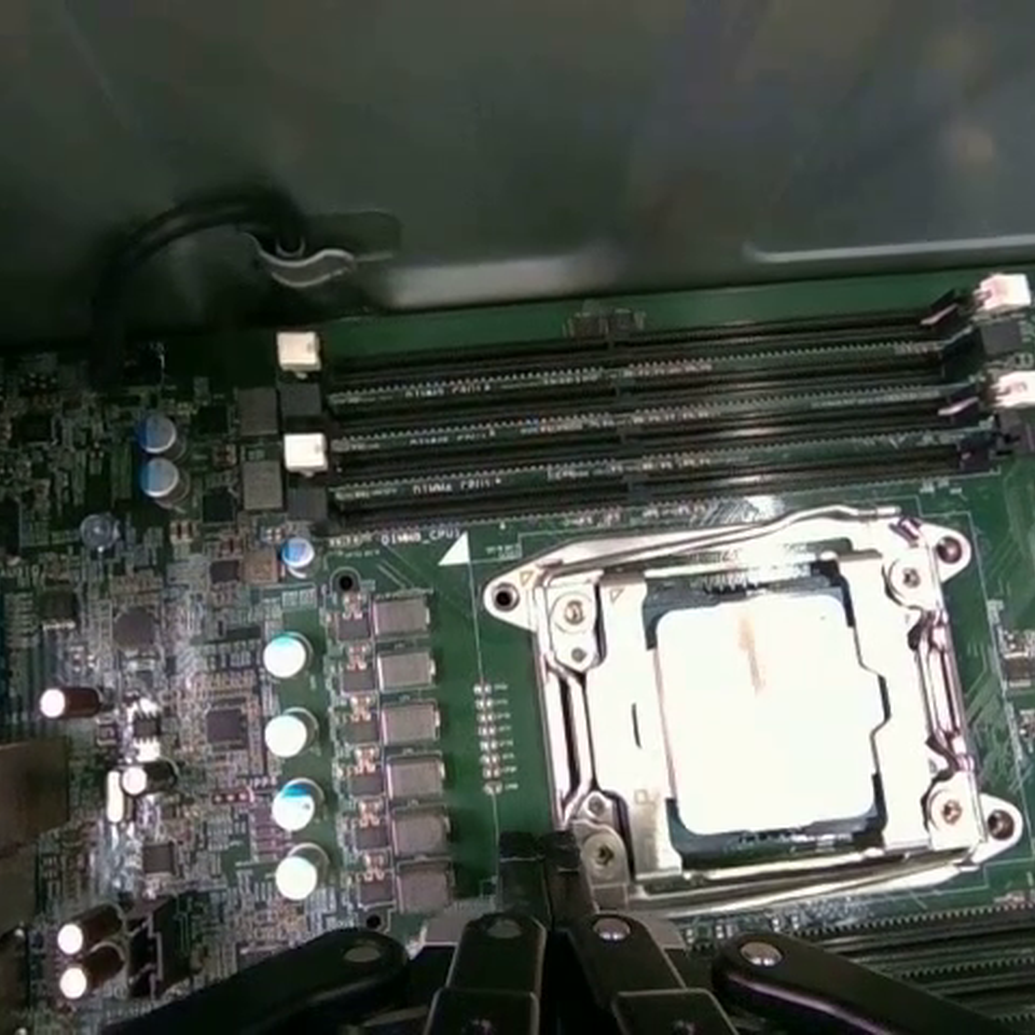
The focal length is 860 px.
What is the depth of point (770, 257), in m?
0.180
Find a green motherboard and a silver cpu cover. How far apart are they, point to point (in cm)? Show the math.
Green motherboard: pixel (156, 594), depth: about 17.3 cm
Silver cpu cover: pixel (760, 744), depth: about 16.4 cm
Difference in the image plane: about 12.3 cm
Depth difference = 17.3 - 16.4 = 0.9 cm
Straight-line distance = sqrt(difference in the image plane^2 + depth difference^2) = sqrt(12.3^2 + 0.9^2) = 12.3 cm
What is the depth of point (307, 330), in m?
0.184
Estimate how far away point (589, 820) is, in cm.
16.4
